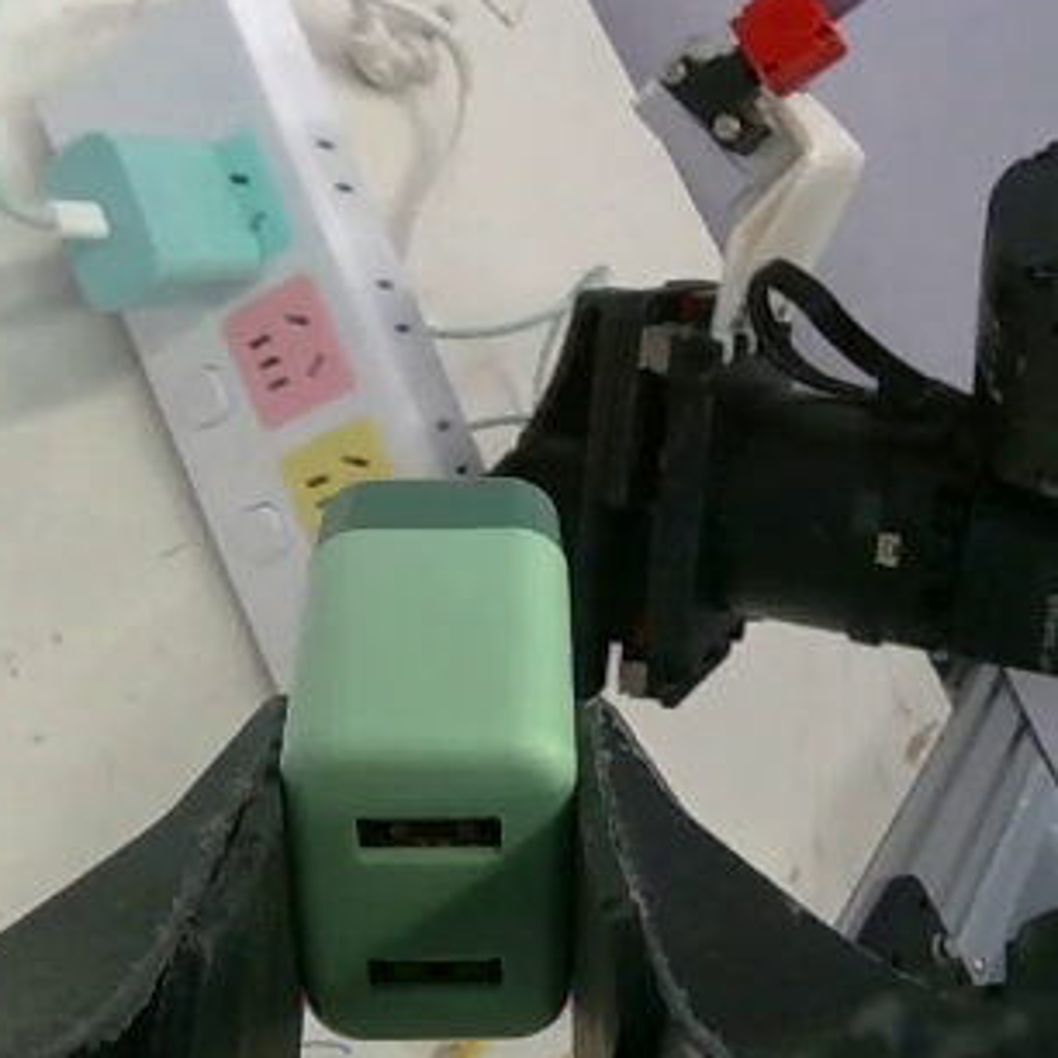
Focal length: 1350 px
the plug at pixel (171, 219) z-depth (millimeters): 342
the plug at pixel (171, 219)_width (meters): 0.06
